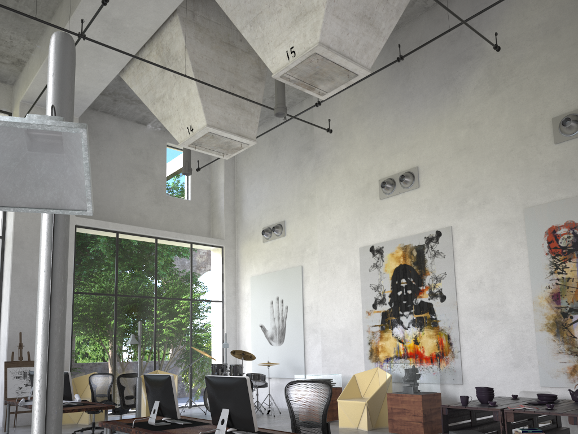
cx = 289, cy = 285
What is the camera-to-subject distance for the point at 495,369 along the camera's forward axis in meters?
8.77

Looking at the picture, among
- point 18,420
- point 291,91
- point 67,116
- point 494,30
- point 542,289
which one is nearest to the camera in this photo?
point 67,116

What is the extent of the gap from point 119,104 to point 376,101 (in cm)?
731

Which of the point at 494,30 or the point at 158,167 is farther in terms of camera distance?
the point at 158,167

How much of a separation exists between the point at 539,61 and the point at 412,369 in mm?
18726

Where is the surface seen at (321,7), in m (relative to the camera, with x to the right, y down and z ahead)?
(0.46, -3.99, 7.09)

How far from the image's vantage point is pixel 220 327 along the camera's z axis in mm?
35730

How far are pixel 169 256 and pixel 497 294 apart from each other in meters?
29.1

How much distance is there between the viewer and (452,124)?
9.78m

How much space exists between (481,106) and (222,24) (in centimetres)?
537

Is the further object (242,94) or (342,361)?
(342,361)

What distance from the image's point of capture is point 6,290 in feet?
38.8

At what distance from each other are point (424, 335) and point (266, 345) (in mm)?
5666

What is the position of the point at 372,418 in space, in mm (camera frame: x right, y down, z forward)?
(1607, 2536, 9506)

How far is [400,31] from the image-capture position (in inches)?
431

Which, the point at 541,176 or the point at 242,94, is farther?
the point at 242,94

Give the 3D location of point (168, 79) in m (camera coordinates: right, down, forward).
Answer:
(-2.43, -4.17, 10.01)

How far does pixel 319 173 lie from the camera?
41.4 feet

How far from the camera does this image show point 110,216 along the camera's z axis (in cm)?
1419

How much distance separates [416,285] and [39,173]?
33.4 ft

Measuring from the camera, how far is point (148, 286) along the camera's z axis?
32.6m

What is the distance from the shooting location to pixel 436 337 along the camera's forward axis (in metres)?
9.70

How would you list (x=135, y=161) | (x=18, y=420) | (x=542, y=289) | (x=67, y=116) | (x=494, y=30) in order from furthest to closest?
(x=135, y=161) > (x=18, y=420) > (x=494, y=30) > (x=542, y=289) > (x=67, y=116)
